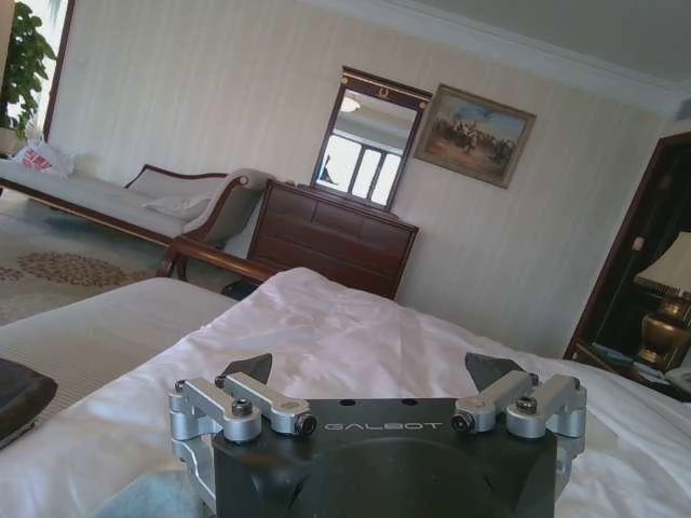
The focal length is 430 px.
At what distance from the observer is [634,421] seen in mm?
1118

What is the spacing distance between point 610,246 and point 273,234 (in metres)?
2.716

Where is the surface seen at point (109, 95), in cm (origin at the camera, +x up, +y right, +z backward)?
(143.7, -202.8, -361.4)

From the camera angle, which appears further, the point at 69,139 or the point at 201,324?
the point at 69,139

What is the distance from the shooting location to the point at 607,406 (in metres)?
1.219

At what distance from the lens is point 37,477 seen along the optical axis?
1.332 ft

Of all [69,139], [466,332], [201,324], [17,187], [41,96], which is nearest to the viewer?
[201,324]

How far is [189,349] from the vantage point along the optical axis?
76.4 cm

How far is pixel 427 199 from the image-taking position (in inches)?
139.15

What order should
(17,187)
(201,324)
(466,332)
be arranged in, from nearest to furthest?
(201,324)
(466,332)
(17,187)

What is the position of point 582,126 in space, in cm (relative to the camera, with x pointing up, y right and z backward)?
(108.3, 186.8, -334.9)

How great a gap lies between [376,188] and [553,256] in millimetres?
1571

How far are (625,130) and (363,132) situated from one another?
2067 mm

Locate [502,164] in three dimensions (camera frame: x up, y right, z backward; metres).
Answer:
(0.802, 1.263, -3.440)

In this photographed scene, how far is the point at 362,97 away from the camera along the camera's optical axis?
3421 mm

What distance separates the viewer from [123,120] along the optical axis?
143.16 inches

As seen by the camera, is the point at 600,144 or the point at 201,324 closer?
the point at 201,324

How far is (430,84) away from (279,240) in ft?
5.697

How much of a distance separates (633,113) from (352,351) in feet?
11.394

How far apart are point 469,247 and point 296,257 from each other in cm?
145.0

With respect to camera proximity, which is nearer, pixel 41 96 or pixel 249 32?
pixel 249 32

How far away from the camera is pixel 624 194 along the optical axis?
3388 millimetres

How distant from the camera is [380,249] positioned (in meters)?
3.147
